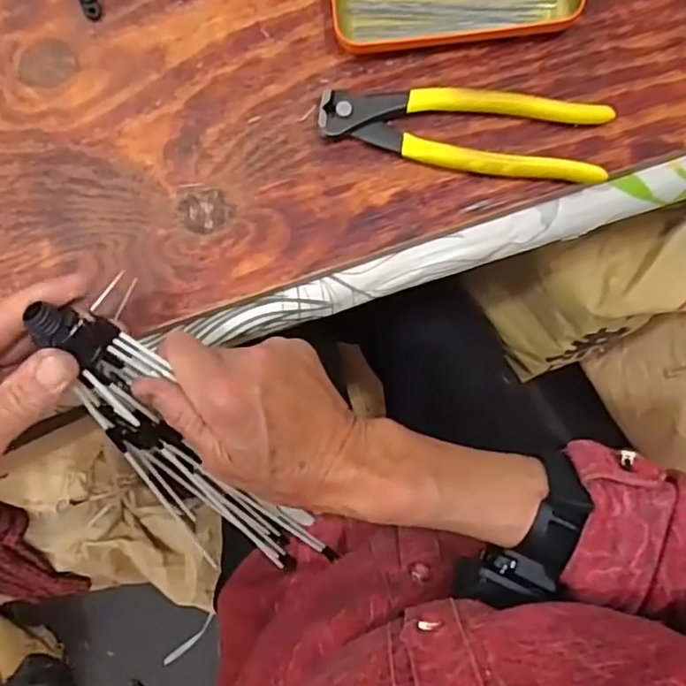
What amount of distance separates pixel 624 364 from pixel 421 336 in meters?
0.418

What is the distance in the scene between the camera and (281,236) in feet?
1.225

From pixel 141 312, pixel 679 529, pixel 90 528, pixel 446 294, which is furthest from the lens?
pixel 90 528

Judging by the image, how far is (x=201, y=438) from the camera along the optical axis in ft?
1.073

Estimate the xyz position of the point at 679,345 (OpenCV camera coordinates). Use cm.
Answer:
(44.9, 0.3, 84.4)

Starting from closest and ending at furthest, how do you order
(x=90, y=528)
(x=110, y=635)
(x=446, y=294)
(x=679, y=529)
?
1. (x=679, y=529)
2. (x=446, y=294)
3. (x=90, y=528)
4. (x=110, y=635)

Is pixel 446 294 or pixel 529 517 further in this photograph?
pixel 446 294

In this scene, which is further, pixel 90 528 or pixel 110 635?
pixel 110 635

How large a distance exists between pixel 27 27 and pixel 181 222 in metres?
0.164

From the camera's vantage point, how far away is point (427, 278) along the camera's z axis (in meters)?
0.399

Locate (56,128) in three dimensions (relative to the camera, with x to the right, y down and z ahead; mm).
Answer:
(-177, -132, 390)

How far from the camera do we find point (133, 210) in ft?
1.250

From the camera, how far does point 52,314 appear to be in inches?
11.57

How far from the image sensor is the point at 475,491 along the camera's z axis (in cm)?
33.3

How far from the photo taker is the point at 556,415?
1.132 meters

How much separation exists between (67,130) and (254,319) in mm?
164

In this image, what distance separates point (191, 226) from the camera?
14.86 inches

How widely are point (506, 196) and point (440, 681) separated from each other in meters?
0.259

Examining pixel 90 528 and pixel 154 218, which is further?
pixel 90 528

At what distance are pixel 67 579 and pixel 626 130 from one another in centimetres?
87.7

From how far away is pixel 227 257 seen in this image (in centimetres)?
37.4

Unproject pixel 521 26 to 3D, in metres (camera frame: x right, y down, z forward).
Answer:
(0.107, -0.190, 0.380)

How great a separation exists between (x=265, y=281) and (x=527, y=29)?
0.715 feet
